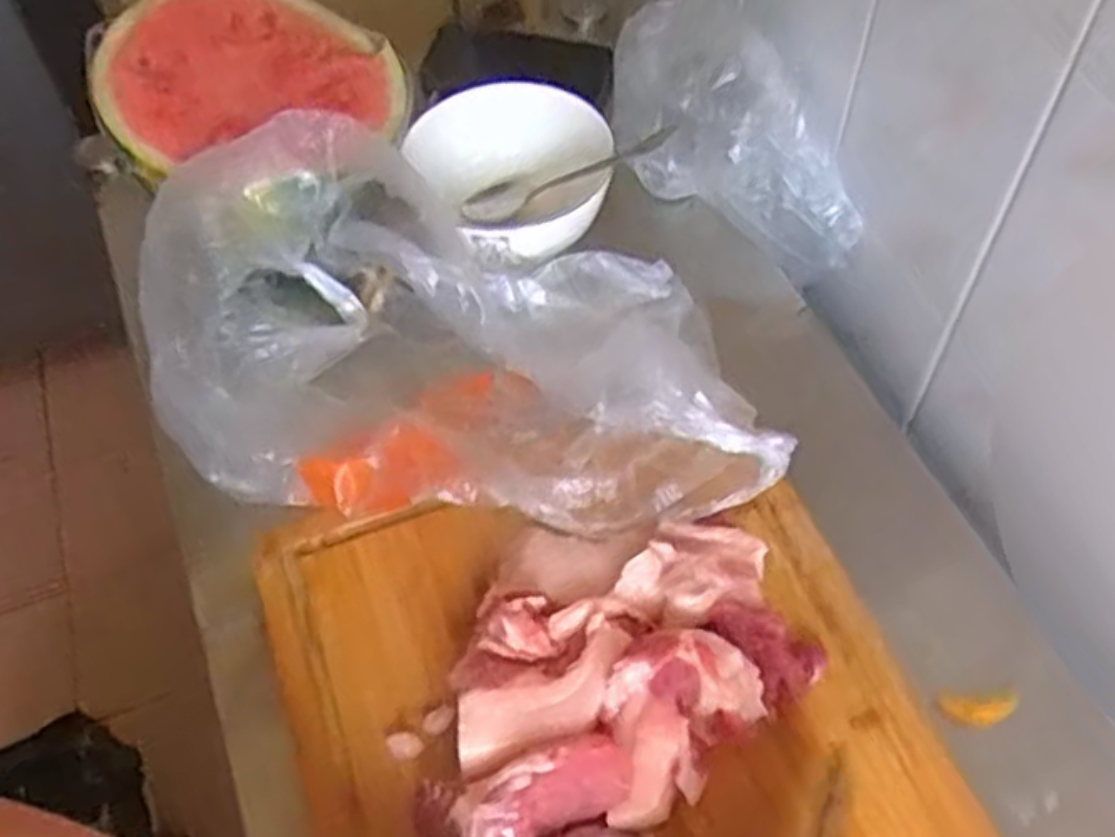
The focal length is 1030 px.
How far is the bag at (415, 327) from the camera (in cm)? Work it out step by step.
Endpoints: (152, 382), (794, 442)
Physical size ≈ 36.3 cm
Size in the image = √((794 − 152)² + (442 − 382)²) = 645 px
Distance = focal length × physical size / size in the image = 1030 × 36.3 / 645 = 58.0 cm
